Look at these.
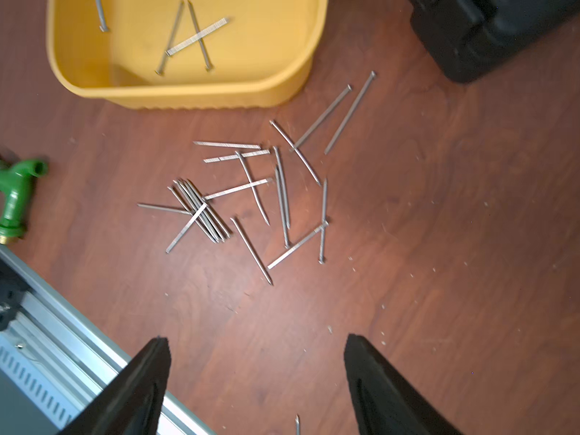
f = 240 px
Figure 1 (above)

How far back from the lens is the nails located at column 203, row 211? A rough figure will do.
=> Approximately 24 centimeters.
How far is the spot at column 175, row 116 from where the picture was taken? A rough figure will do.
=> Approximately 25 centimeters.
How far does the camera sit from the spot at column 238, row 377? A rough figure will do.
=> Approximately 25 centimeters.
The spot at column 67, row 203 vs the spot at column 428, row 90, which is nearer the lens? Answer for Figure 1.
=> The spot at column 428, row 90.
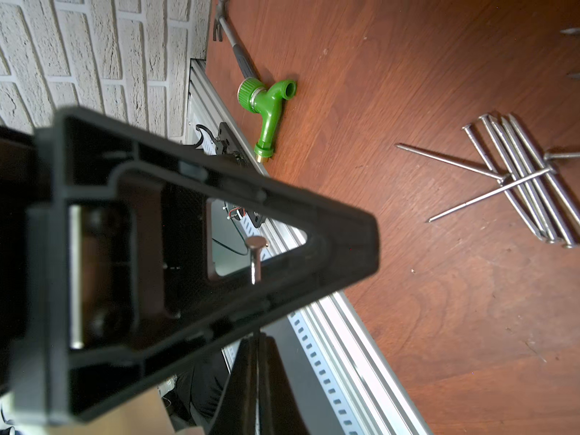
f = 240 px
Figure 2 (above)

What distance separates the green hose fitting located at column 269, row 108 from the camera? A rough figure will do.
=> Approximately 30 centimeters.
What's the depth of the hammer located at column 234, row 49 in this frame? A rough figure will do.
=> Approximately 35 centimeters.
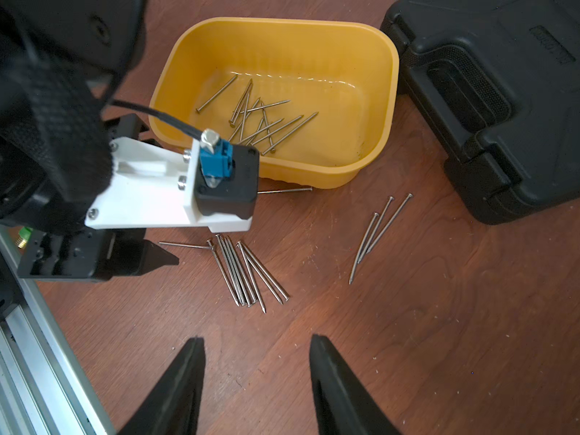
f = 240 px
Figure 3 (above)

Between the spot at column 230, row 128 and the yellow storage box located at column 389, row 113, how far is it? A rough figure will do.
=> Approximately 18 centimeters.
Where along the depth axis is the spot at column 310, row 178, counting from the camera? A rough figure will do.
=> Approximately 24 centimeters.
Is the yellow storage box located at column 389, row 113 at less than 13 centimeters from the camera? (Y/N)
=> N.
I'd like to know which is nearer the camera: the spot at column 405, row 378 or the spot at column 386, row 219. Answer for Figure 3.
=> The spot at column 405, row 378.
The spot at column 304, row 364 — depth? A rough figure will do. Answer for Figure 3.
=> Approximately 23 centimeters.
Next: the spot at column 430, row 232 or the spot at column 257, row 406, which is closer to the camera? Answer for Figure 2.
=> The spot at column 257, row 406.
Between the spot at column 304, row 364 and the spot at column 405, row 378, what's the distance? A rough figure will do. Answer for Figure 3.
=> Approximately 9 centimeters.
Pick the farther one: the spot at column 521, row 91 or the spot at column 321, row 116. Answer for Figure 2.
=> The spot at column 321, row 116.
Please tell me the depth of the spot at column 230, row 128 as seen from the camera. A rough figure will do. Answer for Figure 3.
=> Approximately 30 centimeters.
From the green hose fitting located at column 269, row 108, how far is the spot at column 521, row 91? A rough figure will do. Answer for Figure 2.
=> Approximately 22 centimeters.
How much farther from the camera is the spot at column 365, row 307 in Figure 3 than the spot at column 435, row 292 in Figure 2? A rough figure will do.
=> 4 centimeters.
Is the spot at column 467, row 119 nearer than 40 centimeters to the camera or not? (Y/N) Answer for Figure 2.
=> Y.
